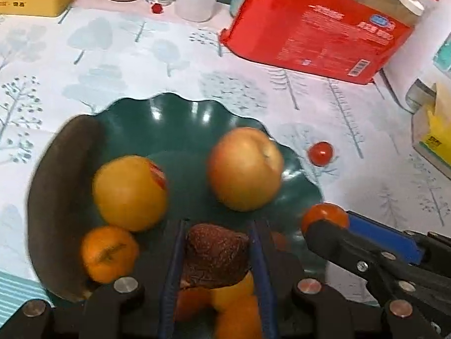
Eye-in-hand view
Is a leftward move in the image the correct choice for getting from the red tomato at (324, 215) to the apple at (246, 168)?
yes
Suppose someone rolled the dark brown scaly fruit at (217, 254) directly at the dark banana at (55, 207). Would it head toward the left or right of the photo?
left
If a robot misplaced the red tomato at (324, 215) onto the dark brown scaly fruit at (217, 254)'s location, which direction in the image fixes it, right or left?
right
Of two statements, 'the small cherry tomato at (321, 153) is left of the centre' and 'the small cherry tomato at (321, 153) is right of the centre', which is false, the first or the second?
the first
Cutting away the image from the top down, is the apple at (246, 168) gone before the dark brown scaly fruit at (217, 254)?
yes
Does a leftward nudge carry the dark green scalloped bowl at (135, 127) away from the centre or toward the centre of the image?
away from the centre
